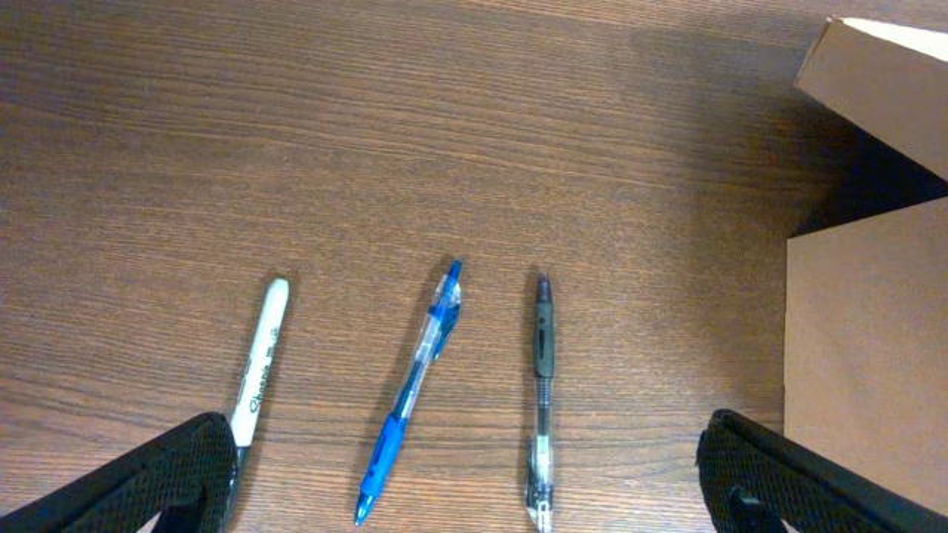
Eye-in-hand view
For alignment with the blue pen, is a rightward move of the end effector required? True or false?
false
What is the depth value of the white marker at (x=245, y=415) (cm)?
Close to 24.1 centimeters.
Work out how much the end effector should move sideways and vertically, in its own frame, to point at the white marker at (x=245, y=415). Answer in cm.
It's 11.5 centimeters left and 10.0 centimeters down.
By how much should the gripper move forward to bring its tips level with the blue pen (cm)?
15.5 centimeters.
